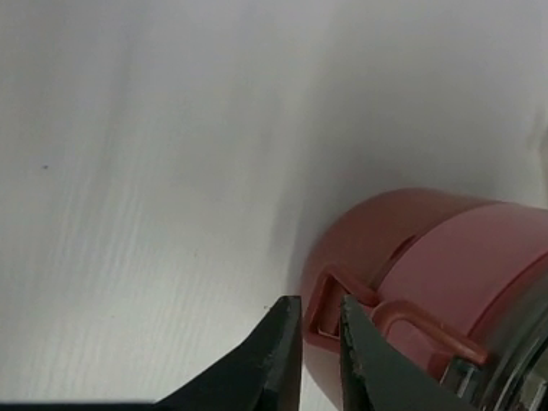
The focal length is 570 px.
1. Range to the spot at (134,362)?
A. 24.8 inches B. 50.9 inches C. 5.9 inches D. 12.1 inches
D.
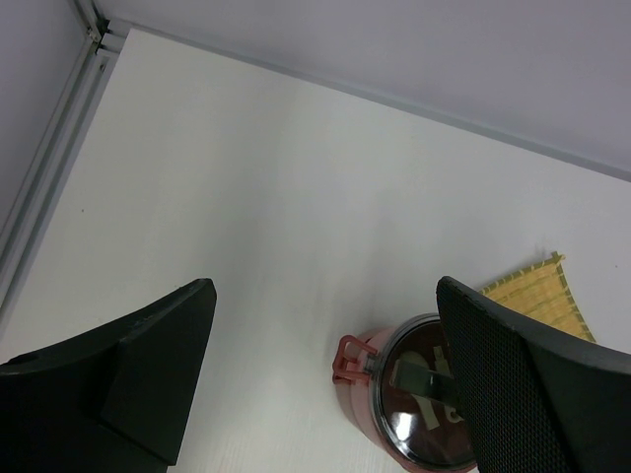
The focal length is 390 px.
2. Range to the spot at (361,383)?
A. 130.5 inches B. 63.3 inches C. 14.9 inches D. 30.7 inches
C.
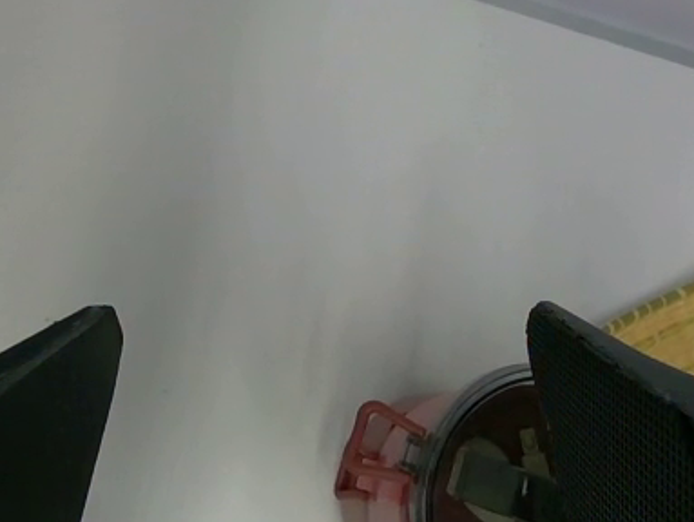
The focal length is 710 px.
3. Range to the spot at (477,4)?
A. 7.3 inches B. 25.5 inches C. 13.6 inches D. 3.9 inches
B.
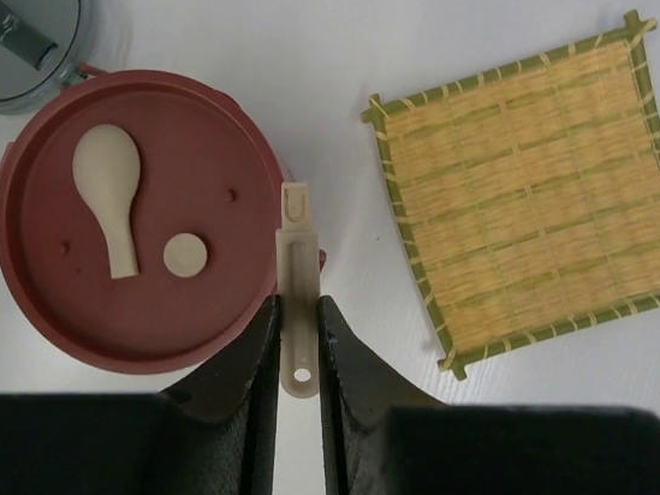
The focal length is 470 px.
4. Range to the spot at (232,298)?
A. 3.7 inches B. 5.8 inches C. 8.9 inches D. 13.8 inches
C.
